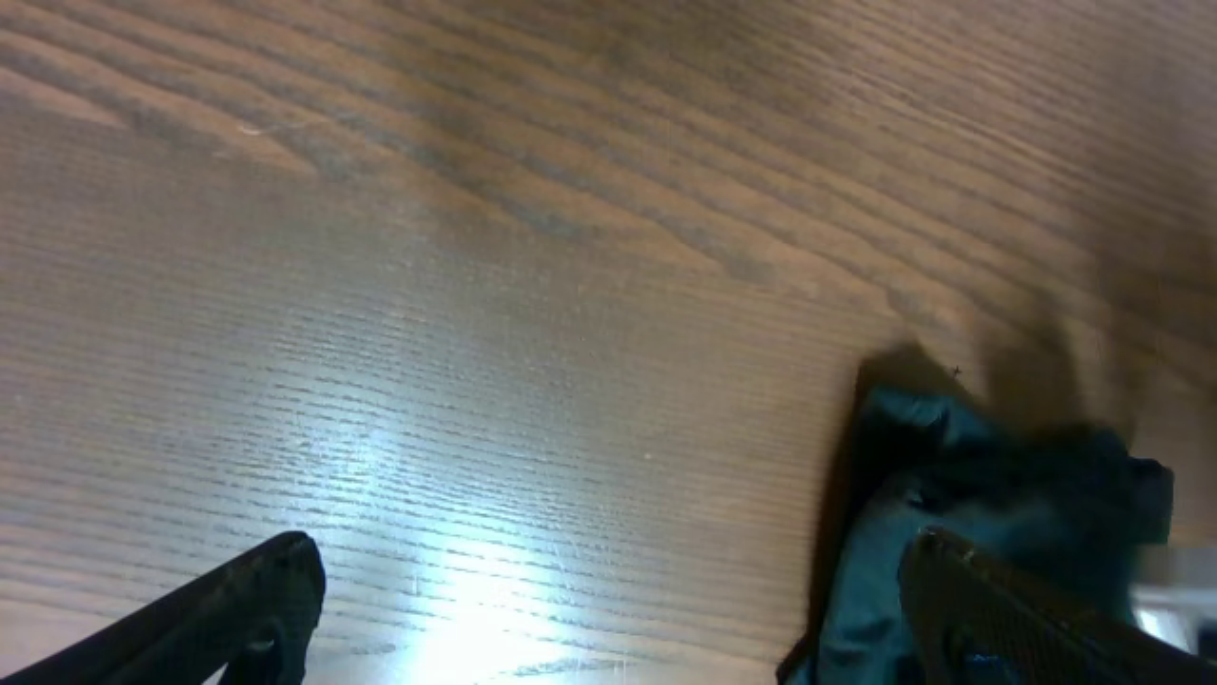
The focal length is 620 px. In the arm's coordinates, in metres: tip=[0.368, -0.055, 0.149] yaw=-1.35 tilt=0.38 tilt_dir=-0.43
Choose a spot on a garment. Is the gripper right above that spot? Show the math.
Garment: pixel (1058, 503)
Going straight down, the gripper lands at: (515, 367)
Offset right in the image ≈ 0.230 m
Offset up in the image ≈ -0.061 m
Image right, in the arm's axes = (cos(yaw), sin(yaw)) = (cos(-1.35), sin(-1.35)) = (0.219, -0.976)
Image up, in the arm's axes = (-sin(yaw), cos(yaw)) = (0.976, 0.219)
Move = offset right * image right + offset up * image up = 0.230 * (0.219, -0.976) + (-0.061) * (0.976, 0.219) = (-0.009, -0.238) m
Goal = tip + move = (0.368, -0.055) + (-0.009, -0.238) = (0.359, -0.293) m
Length of the move = sqrt((-0.009)^2 + (-0.238)^2) = 0.238 m
Lined up (within 0.02 m)? 0.238 >= 0.02, so no
